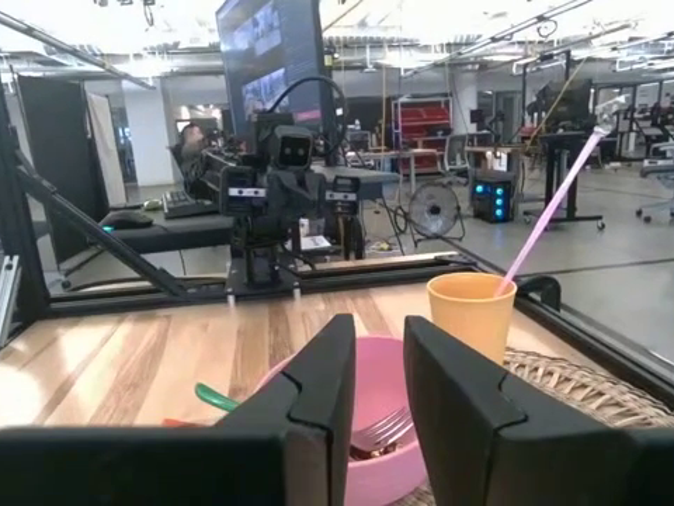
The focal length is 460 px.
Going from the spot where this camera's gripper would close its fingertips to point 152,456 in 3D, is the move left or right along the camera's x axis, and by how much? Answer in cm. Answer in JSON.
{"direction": "left", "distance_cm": 2.5}

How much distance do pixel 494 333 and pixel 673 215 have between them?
5551 mm

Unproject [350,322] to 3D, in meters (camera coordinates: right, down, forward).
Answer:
(0.003, 0.016, 0.104)

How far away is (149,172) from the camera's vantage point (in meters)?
4.65

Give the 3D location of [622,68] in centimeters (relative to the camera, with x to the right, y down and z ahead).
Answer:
(329.0, -212.6, 524.3)

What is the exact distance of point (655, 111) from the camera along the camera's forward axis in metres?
5.20

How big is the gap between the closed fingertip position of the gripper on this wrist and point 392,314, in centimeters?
56.5

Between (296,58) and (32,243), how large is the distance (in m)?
0.67

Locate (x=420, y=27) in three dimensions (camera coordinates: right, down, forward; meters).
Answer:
(0.913, -2.460, 4.998)

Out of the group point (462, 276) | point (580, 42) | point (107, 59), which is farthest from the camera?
point (580, 42)

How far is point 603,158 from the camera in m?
5.73

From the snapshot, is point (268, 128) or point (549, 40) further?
point (549, 40)

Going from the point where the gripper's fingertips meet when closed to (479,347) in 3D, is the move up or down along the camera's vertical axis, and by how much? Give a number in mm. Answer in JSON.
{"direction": "down", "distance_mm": 66}

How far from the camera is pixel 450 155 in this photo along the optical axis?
205.11 inches

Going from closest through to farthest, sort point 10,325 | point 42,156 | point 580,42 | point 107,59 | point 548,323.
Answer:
point 548,323 → point 10,325 → point 42,156 → point 107,59 → point 580,42

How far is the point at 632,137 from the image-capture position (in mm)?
5463

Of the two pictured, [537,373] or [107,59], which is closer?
[537,373]

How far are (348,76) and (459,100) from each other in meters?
1.34

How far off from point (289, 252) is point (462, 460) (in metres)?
0.75

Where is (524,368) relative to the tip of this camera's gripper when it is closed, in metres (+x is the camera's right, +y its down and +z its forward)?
(0.191, 0.105, 0.380)

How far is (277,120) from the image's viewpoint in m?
0.63

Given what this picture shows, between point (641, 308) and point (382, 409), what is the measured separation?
2.93 m

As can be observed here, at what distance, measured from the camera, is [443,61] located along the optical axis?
5128mm

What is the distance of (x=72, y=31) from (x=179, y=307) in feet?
15.77

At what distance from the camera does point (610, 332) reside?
7.985 feet

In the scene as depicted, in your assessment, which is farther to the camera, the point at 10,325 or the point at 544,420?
the point at 10,325

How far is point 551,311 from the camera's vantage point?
1.986 ft
